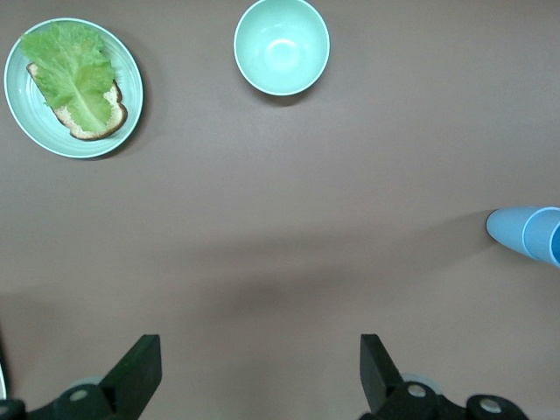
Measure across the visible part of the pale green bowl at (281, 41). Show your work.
True span ≈ 13.5 cm
Edges: (234, 47), (329, 47)
Span in the image = 329 - 234 = 95 px
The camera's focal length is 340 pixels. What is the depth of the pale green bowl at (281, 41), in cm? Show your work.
Distance from the camera = focal length · true span / span in the image = 340 · 13.5 / 95 = 48.3 cm
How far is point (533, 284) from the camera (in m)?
0.601
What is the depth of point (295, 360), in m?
0.607
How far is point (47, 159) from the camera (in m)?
0.540
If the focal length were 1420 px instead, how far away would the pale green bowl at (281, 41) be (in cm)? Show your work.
Distance from the camera = focal length · true span / span in the image = 1420 · 13.5 / 95 = 201.8 cm
